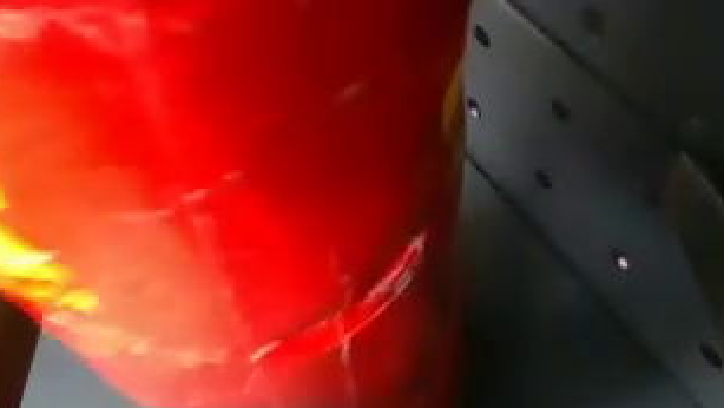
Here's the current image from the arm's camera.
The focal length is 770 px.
Query: Camera-to-point at x=5, y=187 range?
Result: 6.0 cm
Query: What's the distance between the point at x=567, y=319 and the point at x=680, y=291?
Result: 3.5 cm
Query: Can you measure the point at x=5, y=187 to the point at x=178, y=22?
Result: 2.2 cm
Query: Please estimate how far the point at x=531, y=137 lies from the point at x=357, y=154.
Result: 10.9 cm
Query: Give me the depth of the point at x=626, y=222.
Result: 15.9 cm
Query: depth check: the point at x=567, y=319 beyond the point at x=680, y=291?
Result: yes
Query: Work out which of the point at x=531, y=137 and the point at x=357, y=154 is closer to the camera.
Result: the point at x=357, y=154
